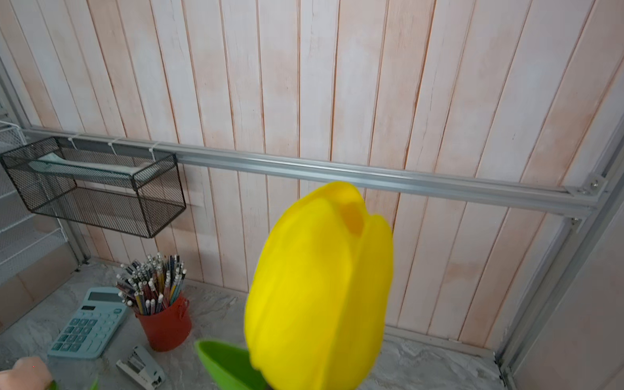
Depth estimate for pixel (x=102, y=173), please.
approx. 506 millimeters
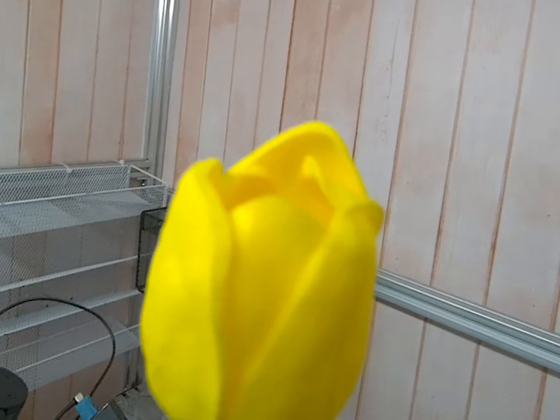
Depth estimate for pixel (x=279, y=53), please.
approx. 786 millimeters
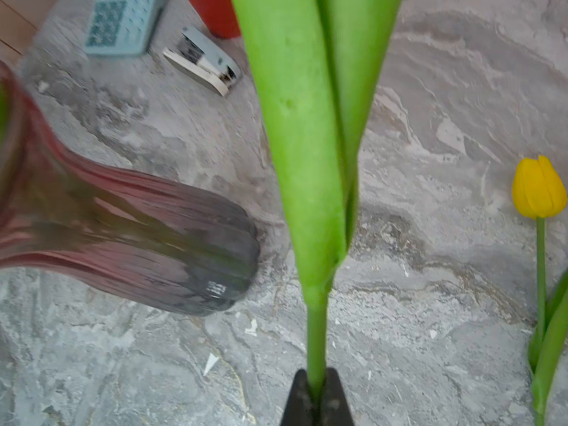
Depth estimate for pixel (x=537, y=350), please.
approx. 208 millimeters
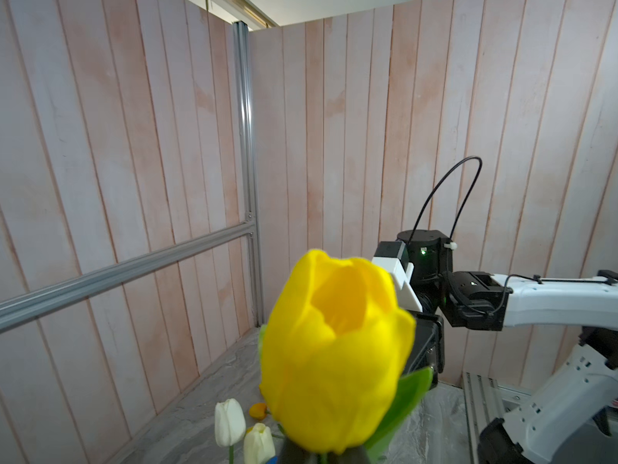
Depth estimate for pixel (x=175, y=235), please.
approx. 684 millimeters
